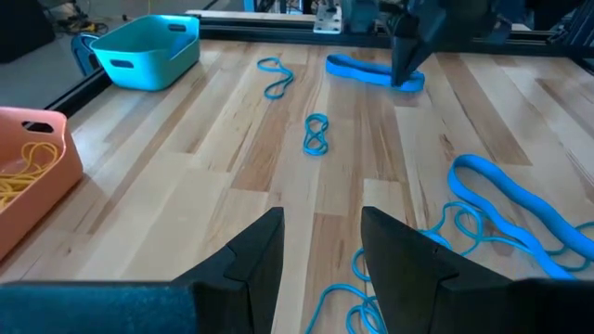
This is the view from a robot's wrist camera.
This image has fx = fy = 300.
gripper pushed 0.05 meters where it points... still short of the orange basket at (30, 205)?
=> Yes
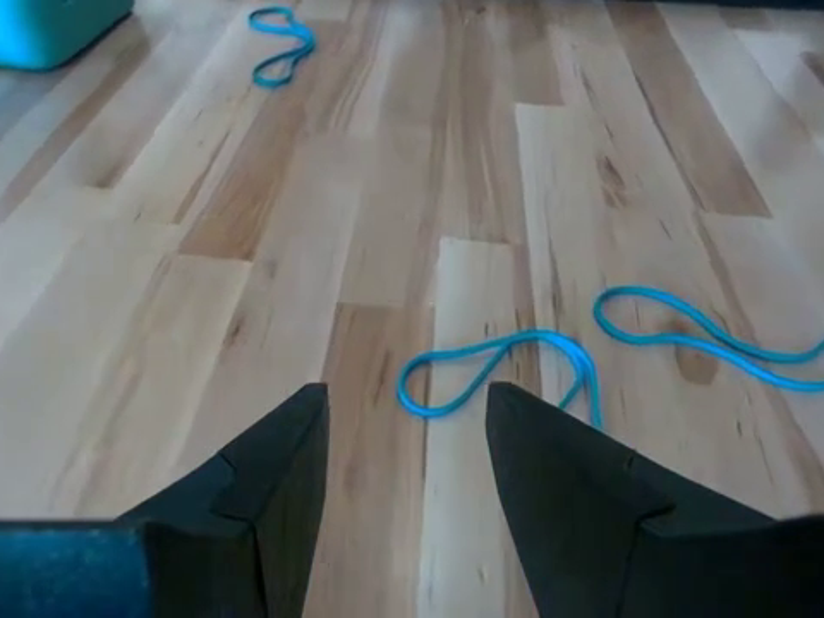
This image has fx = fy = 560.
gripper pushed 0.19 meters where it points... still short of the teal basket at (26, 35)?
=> Yes
